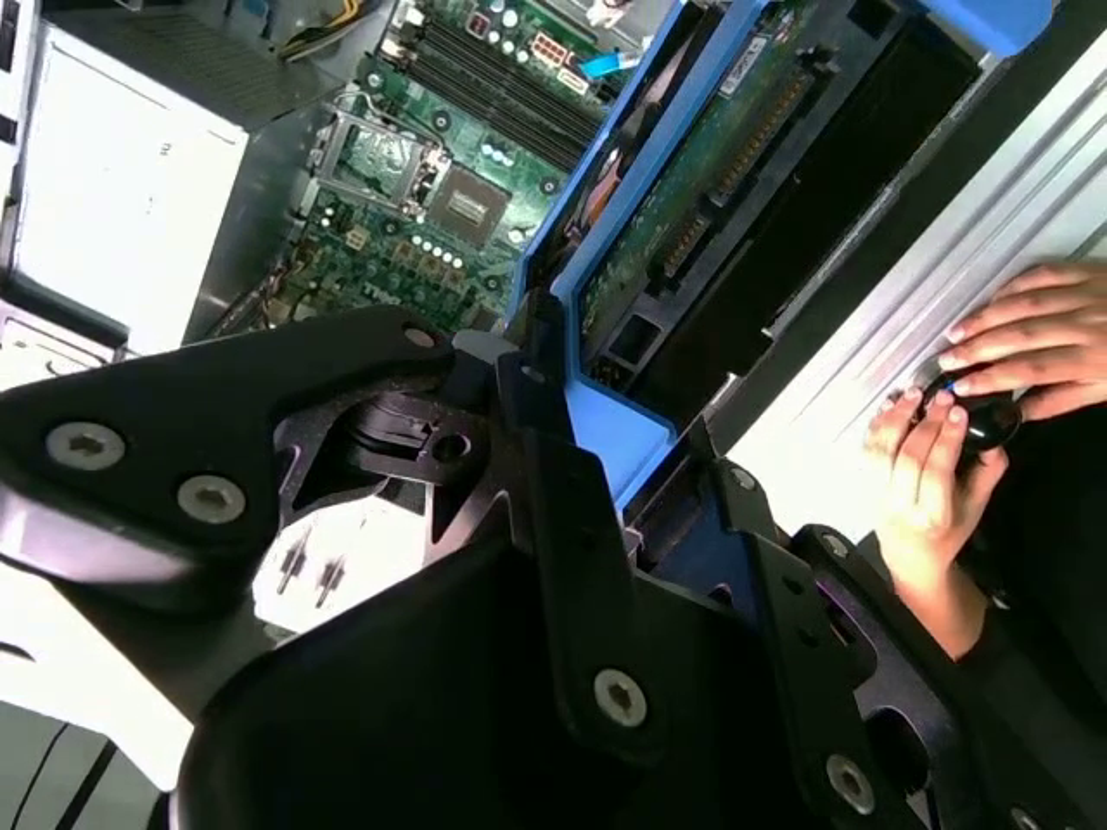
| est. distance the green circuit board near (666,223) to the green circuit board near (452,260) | 33.6 centimeters |
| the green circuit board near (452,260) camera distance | 45.0 centimeters |
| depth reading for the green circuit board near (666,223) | 13.1 centimeters |
